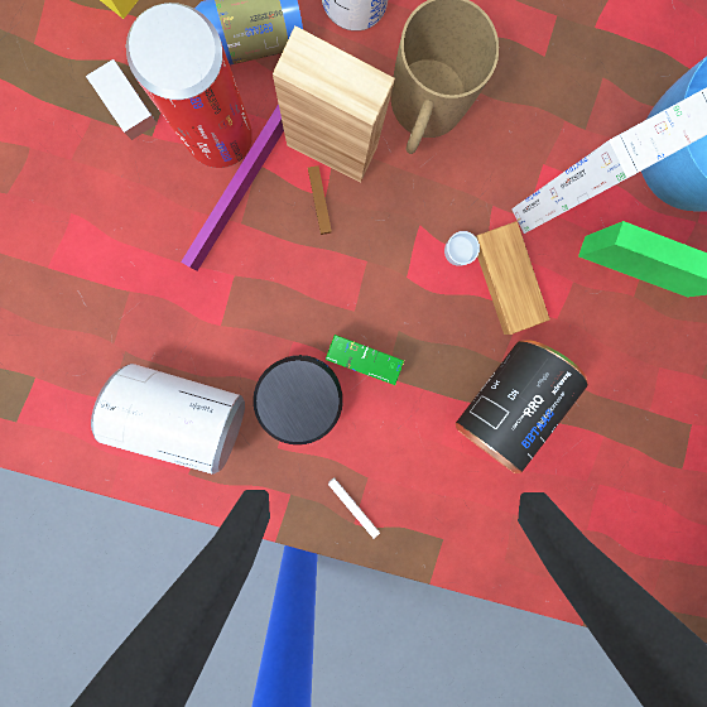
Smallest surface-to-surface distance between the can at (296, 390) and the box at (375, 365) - 4 millimeters
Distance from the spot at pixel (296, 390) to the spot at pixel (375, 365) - 79 millimeters
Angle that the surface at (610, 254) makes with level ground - 90 deg
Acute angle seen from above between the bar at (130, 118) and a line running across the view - 56 deg
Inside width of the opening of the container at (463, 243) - 30 millimeters
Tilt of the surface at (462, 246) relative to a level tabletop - 1 deg
